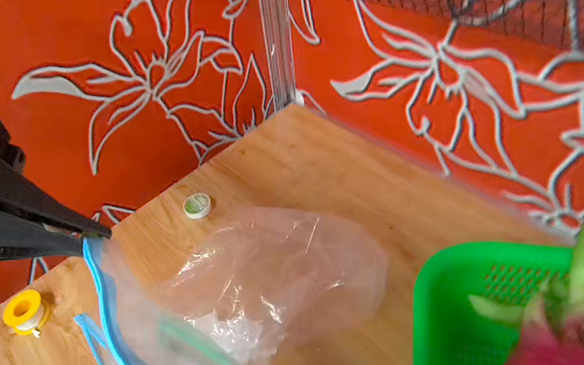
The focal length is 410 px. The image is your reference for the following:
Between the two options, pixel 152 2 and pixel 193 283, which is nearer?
pixel 193 283

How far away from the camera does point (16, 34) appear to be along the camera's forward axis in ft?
1.63

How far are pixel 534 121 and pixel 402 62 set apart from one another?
185 millimetres

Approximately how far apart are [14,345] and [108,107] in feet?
1.19

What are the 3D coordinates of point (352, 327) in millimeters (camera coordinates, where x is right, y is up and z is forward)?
(70, -162, 489)

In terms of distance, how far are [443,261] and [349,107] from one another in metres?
0.39

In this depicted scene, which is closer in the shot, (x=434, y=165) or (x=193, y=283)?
(x=193, y=283)

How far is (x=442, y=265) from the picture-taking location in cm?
42.8

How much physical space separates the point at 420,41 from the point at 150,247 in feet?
1.55

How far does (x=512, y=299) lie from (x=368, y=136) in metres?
0.36

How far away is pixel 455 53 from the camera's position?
580 mm

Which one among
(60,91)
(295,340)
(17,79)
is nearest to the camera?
(295,340)

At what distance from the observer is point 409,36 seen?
2.024ft

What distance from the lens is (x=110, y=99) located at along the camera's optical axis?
0.62m

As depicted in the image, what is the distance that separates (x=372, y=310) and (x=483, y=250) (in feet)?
0.46

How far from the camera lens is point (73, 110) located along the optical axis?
1.910ft

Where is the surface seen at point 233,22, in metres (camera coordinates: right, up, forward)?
(-0.107, 0.253, 0.730)

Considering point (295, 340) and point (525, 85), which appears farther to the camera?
point (525, 85)

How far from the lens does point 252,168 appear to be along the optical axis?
715mm

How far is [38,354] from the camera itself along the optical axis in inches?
19.29

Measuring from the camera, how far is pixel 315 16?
0.72 m

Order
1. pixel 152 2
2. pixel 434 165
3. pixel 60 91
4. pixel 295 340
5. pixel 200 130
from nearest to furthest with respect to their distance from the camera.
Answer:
pixel 295 340 < pixel 60 91 < pixel 152 2 < pixel 434 165 < pixel 200 130

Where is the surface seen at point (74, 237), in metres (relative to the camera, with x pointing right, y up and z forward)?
(-0.132, -0.031, 0.227)
